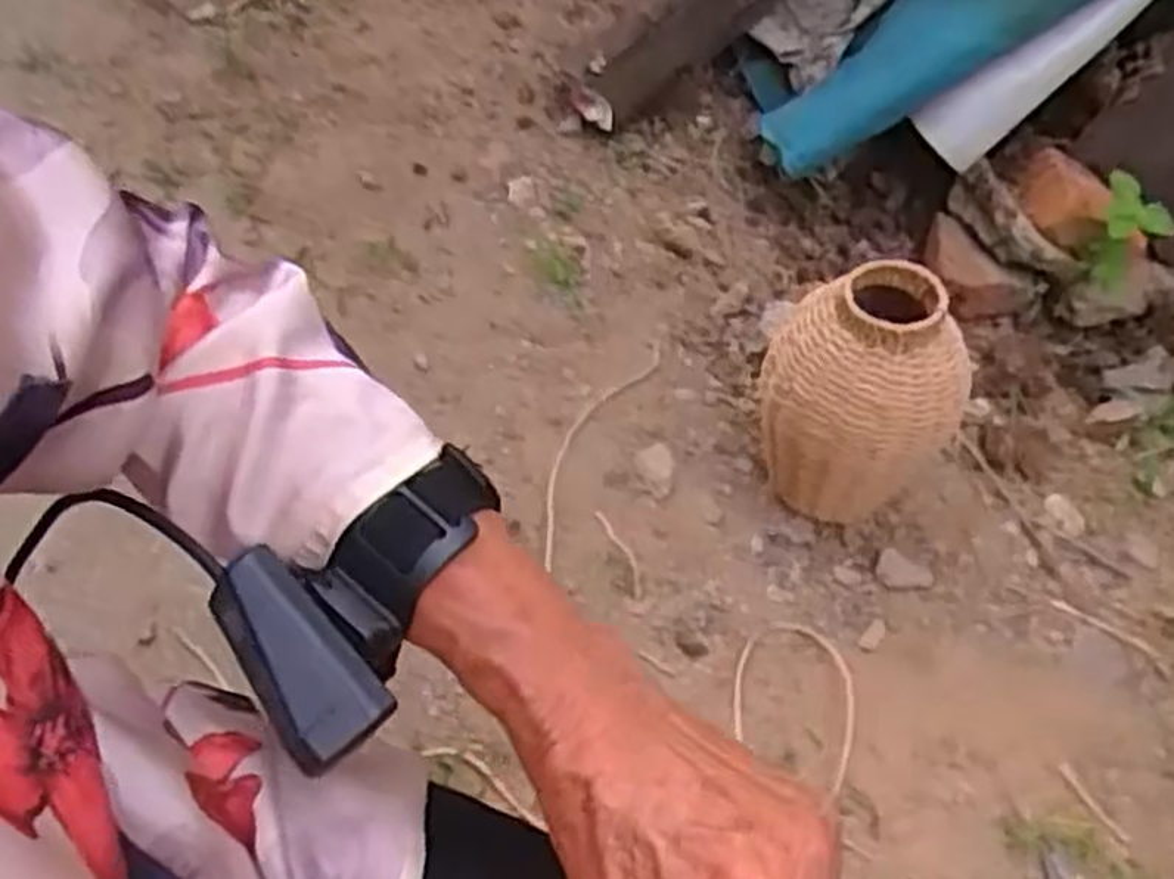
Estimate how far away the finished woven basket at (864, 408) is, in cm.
100.5
